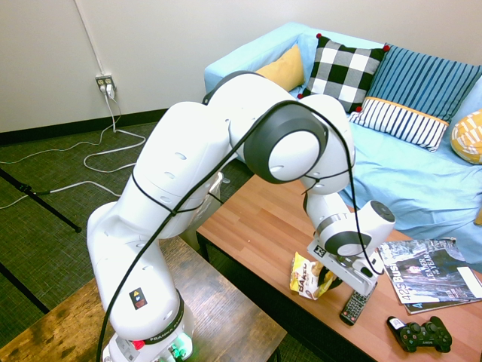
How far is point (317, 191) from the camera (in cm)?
51.9
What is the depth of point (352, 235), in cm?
63.7
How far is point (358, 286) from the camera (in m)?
0.775
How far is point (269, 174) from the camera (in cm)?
36.0
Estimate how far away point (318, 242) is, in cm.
81.2
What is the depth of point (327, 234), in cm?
65.6
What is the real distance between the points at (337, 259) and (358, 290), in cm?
9.7
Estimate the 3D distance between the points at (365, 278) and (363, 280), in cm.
2.5
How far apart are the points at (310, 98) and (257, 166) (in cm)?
16.6
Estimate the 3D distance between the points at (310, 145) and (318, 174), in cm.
13.9
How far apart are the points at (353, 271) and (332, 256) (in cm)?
6.3
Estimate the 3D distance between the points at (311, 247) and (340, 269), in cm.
9.4
